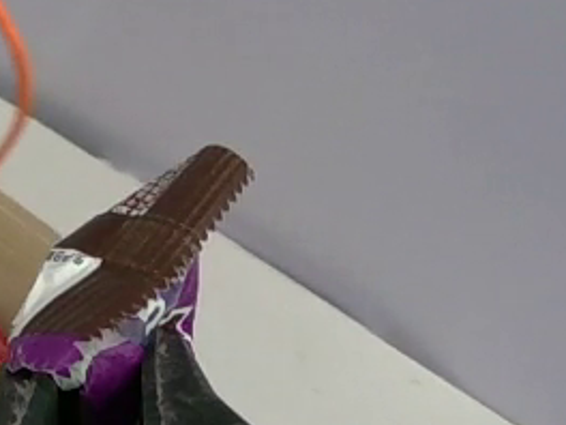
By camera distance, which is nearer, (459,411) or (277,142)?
(277,142)

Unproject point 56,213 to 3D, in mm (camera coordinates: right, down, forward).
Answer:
(-182, 1, 663)

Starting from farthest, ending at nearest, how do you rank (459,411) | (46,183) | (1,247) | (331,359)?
(459,411) → (331,359) → (46,183) → (1,247)

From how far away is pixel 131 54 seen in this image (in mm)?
640

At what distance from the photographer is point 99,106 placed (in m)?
0.684

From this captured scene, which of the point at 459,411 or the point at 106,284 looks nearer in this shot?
the point at 106,284

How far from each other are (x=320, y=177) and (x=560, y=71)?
0.636ft

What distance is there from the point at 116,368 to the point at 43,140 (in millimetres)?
603

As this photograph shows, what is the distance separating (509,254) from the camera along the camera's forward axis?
71.6 cm

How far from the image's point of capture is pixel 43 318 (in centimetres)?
12.0

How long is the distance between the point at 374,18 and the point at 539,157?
162 millimetres

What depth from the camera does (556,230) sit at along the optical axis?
0.689m

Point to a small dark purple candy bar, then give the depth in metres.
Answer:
[110,335], 0.119 metres

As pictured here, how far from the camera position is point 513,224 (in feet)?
2.271

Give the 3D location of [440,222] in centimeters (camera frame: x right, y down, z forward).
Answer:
(12.3, 0.8, 70.5)

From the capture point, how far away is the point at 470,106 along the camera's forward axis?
620mm

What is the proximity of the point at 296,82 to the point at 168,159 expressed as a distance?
143mm

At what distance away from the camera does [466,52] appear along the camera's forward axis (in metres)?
0.590
